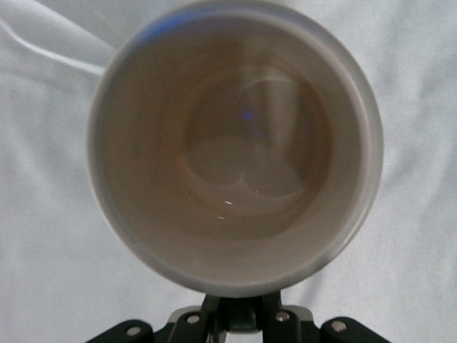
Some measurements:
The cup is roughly 10 centimetres across.
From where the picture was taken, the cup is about 18 centimetres away.
